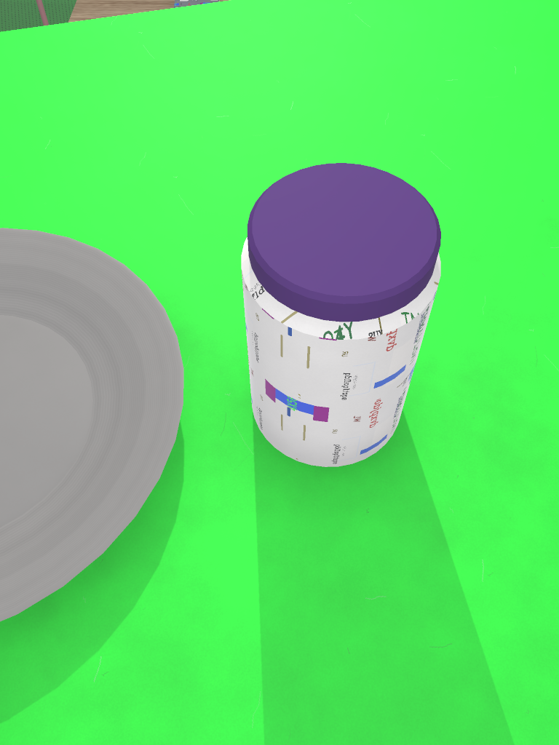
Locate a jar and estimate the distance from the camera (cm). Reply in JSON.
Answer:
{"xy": [336, 308], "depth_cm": 25.8}

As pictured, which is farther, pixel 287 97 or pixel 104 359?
pixel 287 97

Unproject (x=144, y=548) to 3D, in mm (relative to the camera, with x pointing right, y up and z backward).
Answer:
(-68, -89, -347)

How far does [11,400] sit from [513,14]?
538 millimetres

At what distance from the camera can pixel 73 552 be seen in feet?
1.07

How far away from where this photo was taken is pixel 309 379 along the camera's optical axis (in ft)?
0.97

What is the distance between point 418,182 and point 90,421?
0.934 ft

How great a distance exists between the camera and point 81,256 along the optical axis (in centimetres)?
42.7

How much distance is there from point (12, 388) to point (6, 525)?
0.275ft

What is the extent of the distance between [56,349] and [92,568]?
0.14 m

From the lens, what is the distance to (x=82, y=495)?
1.157 feet

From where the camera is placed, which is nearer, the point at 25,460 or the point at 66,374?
the point at 25,460

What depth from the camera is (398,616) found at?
1.077ft

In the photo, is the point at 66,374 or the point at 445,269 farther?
the point at 445,269

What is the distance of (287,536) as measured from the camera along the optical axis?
0.35 metres

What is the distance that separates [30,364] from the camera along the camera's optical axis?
404 millimetres

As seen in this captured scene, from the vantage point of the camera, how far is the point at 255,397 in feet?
1.16

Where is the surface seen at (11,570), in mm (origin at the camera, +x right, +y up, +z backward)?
(-127, -94, -327)
